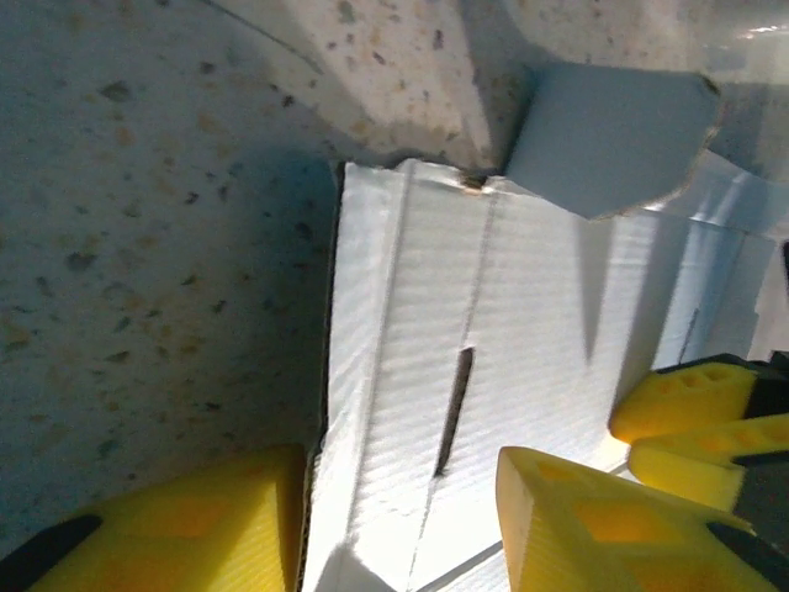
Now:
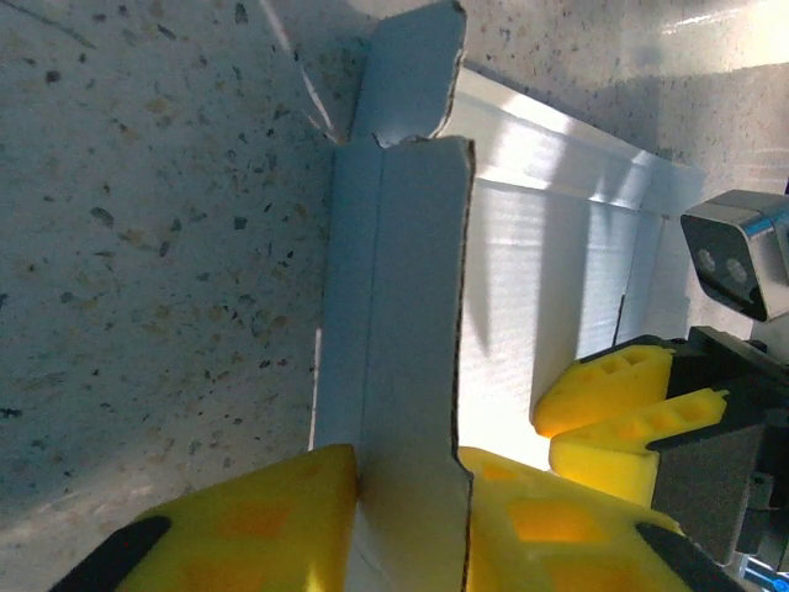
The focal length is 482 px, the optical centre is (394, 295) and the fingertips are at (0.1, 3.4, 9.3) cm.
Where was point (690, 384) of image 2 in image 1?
[774, 405]
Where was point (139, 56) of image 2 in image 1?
[357, 80]
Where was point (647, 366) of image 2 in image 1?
[729, 384]
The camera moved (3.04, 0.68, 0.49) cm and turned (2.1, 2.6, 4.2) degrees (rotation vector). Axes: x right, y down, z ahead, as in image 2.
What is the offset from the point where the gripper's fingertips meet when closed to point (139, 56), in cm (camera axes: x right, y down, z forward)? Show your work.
Same point in image 1: (357, 80)
Lens distortion: small
Without the rotation = (357, 80) rotated by (-2.1, -2.6, -4.2) degrees = (321, 104)
Disparity in x = 321 − 139 = 182 px
Pixels from centre = 321 − 394 = -73 px
Depth = (focal length × move right − pixels from centre × move ahead) / disparity = (482 × 3.04 − (-73) × 0.49) / 182 = (1465.28 − (-35.77)) / 182 = 1501.05 / 182 = 8.2 cm
Right of the camera = (x − centre x) × depth / focal length = (139 − 394) × 8.2 / 482 = -4.3 cm
Down from the camera = (y − centre y) × depth / focal length = (56 − 295) × 8.2 / 482 = -4.1 cm
Offset = (right, down, depth) − fingertips = (-4.3, -4.1, 8.2) − (0.1, 3.4, 9.3) = (-4.4, -7.5, -1.1) cm
Would closing now pinch that exact spot? no
